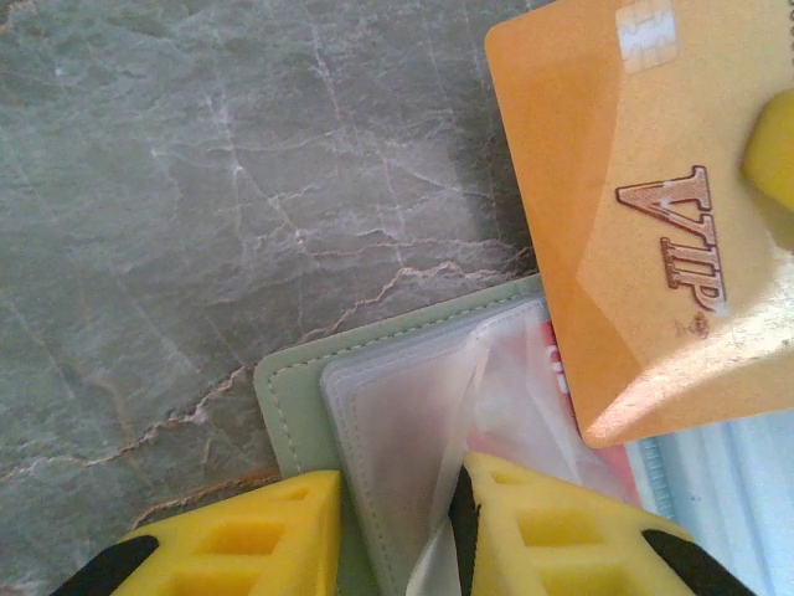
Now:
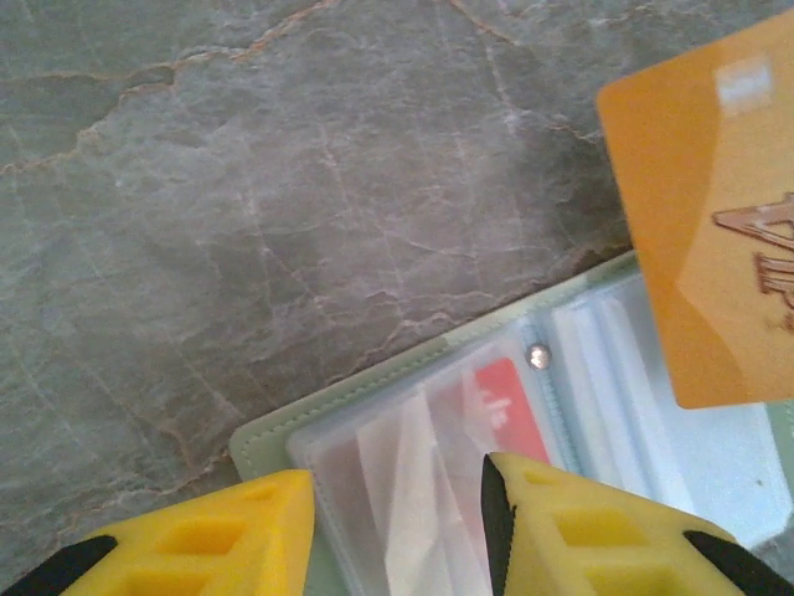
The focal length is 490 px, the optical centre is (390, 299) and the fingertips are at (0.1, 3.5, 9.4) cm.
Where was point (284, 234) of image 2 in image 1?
[262, 150]
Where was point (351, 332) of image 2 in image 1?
[339, 277]
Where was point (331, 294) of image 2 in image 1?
[316, 229]
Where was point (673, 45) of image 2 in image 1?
out of view
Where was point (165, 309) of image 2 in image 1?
[110, 231]
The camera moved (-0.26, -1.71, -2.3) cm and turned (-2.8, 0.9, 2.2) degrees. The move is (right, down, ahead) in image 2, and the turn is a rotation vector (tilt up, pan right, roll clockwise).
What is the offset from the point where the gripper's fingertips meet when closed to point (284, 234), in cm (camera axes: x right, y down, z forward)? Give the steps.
In image 1: (262, 150)
Lens distortion: small
Corrected for the turn = (262, 150) rotated by (2.8, -0.9, -2.2) degrees = (245, 128)
Shift in y = 128 - 234 = -106 px
Pixels from centre = 128 - 299 = -171 px
Depth = (focal length * move down - pixels from centre * move ahead) / shift = (490 * (-1.71) - (-171) * (-2.3)) / (-106) = (-837.9 - 393.3) / (-106) = -1231.2 / (-106) = 11.6 cm
Right of the camera = (x - centre x) * depth / focal length = (284 - 390) * 11.6 / 490 = -2.5 cm
Down from the camera = (y - centre y) * depth / focal length = (234 - 299) * 11.6 / 490 = -1.5 cm
Offset = (right, down, depth) - fingertips = (-2.5, -1.5, 11.6) - (0.1, 3.5, 9.4) = (-2.6, -5.0, 2.2) cm
Would closing now pinch that exact spot? no
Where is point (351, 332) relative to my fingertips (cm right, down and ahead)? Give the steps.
In image 1: (339, 277)
Lens distortion: small
Corrected for the turn = (339, 277) rotated by (2.8, -0.9, -2.2) degrees = (330, 255)
Shift in y = 255 - 332 = -77 px
Pixels from centre = 255 - 299 = -44 px
Depth = (focal length * move down - pixels from centre * move ahead) / shift = (490 * (-1.71) - (-44) * (-2.3)) / (-77) = (-837.9 - 101.2) / (-77) = -939.1 / (-77) = 12.2 cm
Right of the camera = (x - centre x) * depth / focal length = (351 - 390) * 12.2 / 490 = -1.0 cm
Down from the camera = (y - centre y) * depth / focal length = (332 - 299) * 12.2 / 490 = 0.8 cm
Offset = (right, down, depth) - fingertips = (-1.0, 0.8, 12.2) - (0.1, 3.5, 9.4) = (-1.1, -2.7, 2.8) cm
Would closing now pinch that exact spot? no
